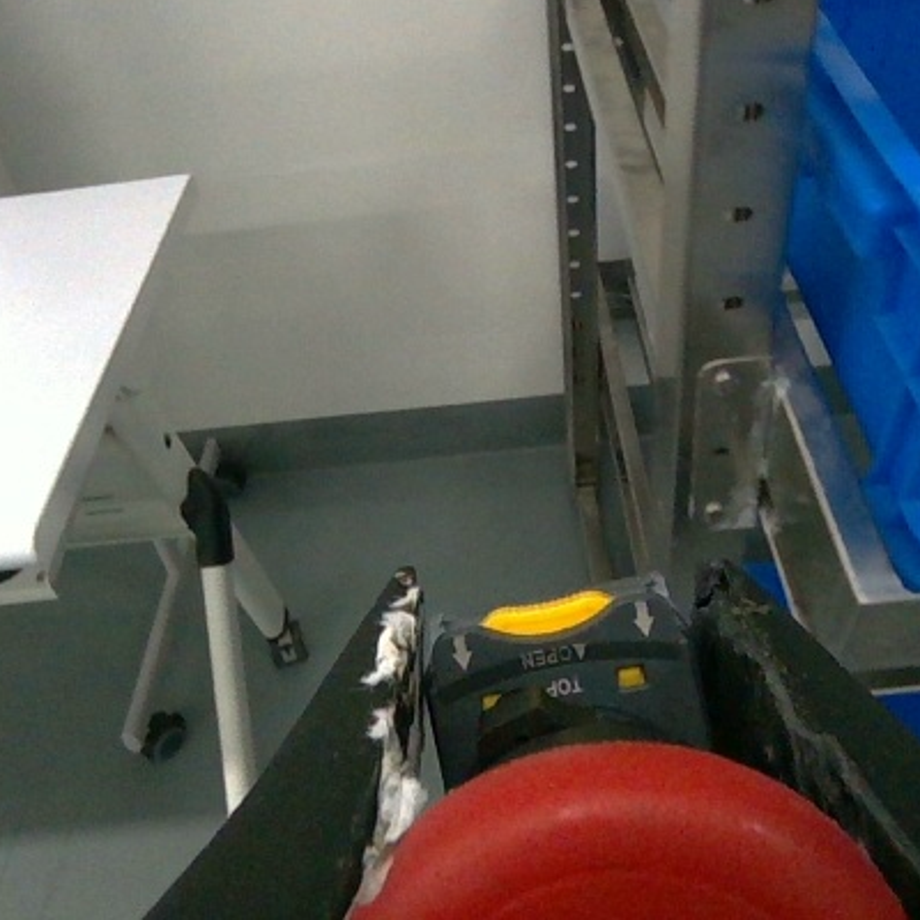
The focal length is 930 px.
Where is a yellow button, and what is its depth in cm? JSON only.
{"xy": [562, 615], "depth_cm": 9.6}
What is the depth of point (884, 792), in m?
0.066
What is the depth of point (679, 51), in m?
0.407
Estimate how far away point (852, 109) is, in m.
0.408
